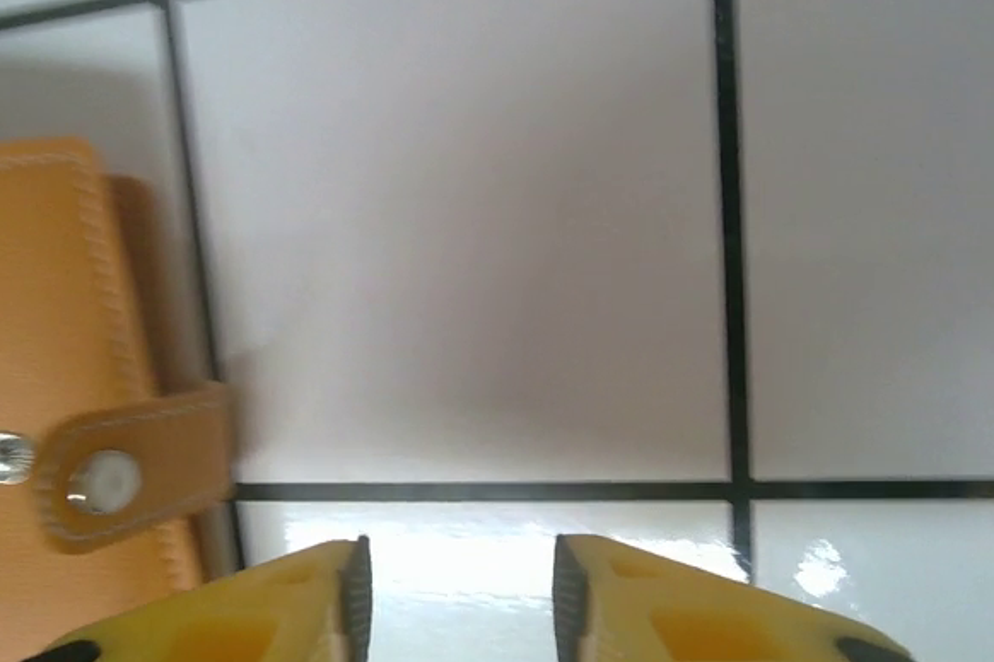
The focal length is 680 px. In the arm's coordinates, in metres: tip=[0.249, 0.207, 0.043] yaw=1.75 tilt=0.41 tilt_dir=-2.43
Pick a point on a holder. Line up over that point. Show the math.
Holder: pixel (4, 352)
Spot straight below the gripper: (500, 486)
Offset right in the picture ≈ -0.106 m
Offset up in the picture ≈ 0.025 m
Picture right, in the arm's axes = (cos(yaw), sin(yaw)) = (cos(1.75), sin(1.75)) = (-0.178, 0.984)
Picture up, in the arm's axes = (-sin(yaw), cos(yaw)) = (-0.984, -0.178)
Move = offset right × picture right + offset up × picture up = -0.106 × (-0.178, 0.984) + 0.025 × (-0.984, -0.178) = (-0.006, -0.109) m
Goal = tip + move = (0.249, 0.207) + (-0.006, -0.109) = (0.243, 0.098) m
Distance to move = √((-0.006)² + (-0.109)²) = 0.109 m
Lined up before the move (within 0.02 m)? 0.109 ≥ 0.02, so no
